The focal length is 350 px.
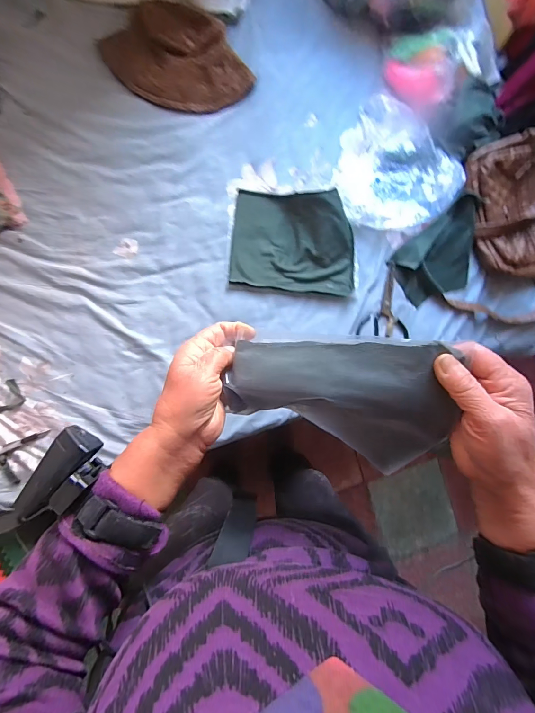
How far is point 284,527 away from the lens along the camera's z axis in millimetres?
380

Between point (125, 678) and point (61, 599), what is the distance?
0.340 feet

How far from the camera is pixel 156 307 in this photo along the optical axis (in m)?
0.728

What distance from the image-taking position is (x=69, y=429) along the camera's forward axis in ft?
0.925

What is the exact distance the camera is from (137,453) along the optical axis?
285 mm

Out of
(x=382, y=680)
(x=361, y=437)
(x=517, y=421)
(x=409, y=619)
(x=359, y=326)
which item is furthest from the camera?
(x=359, y=326)

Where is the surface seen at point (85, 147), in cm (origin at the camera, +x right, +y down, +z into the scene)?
(-38.3, -44.0, 73.4)

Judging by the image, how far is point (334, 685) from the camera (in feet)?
0.550

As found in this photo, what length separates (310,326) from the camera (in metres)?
0.772

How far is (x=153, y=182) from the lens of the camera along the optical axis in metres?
0.744

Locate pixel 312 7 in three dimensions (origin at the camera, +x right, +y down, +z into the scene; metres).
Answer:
(0.105, -0.817, 0.815)

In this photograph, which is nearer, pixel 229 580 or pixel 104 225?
pixel 229 580

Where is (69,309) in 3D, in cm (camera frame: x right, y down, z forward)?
(-39.4, -9.4, 69.4)

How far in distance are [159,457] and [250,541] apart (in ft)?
0.471

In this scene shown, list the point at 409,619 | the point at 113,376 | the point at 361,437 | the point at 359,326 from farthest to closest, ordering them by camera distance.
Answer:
the point at 359,326 > the point at 113,376 > the point at 361,437 > the point at 409,619

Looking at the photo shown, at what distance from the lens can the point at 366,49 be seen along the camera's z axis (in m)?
0.837

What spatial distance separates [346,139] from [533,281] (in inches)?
21.28

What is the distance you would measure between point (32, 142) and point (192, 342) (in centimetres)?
70.4

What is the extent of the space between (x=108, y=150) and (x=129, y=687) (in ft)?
2.856

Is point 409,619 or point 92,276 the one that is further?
point 92,276

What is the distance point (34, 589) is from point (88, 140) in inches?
32.15

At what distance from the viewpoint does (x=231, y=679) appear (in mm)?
168

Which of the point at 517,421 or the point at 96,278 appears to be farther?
the point at 96,278
